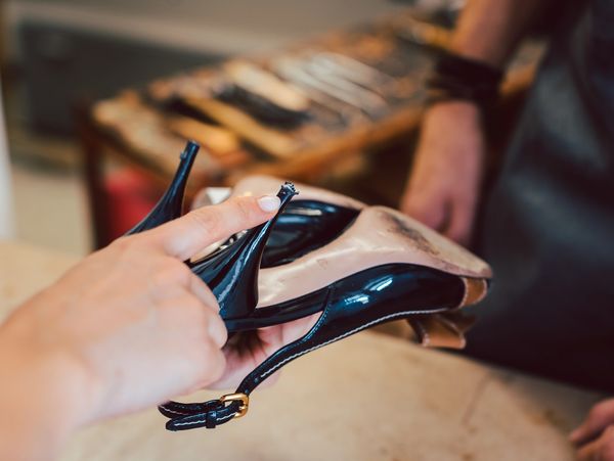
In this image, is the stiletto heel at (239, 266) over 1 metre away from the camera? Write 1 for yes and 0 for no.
0
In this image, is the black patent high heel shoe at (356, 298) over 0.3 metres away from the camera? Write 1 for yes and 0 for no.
1
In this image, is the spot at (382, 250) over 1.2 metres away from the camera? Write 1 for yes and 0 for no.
0
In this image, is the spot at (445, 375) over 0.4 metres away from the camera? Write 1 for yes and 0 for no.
1
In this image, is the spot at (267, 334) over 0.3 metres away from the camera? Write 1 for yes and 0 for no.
1
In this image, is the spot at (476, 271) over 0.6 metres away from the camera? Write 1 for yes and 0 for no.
1
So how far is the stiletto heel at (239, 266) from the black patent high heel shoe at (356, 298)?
0.092 metres
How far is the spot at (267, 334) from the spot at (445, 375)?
0.206 metres
